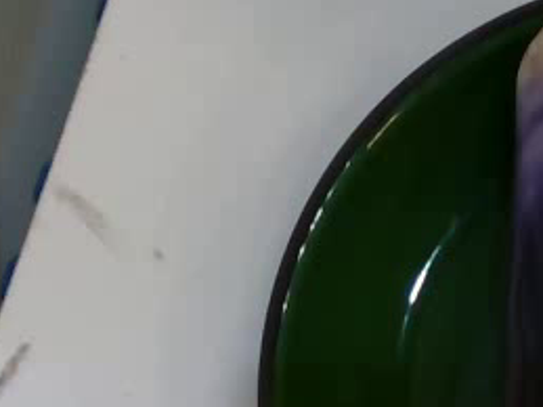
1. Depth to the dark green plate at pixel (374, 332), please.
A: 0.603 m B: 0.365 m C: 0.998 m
B: 0.365 m
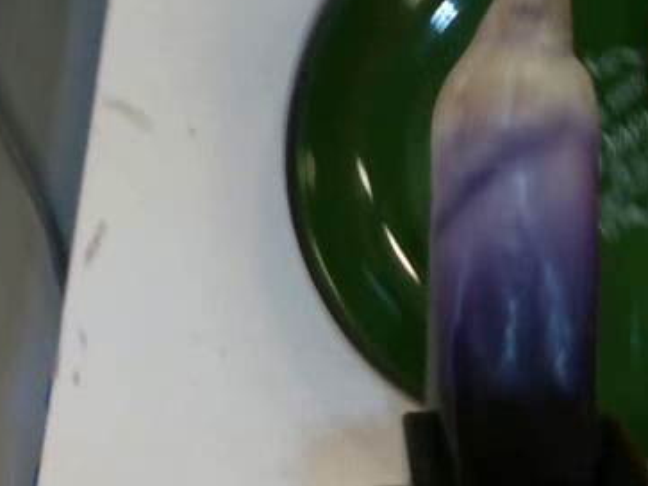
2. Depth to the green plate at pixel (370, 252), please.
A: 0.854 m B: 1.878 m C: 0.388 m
C: 0.388 m
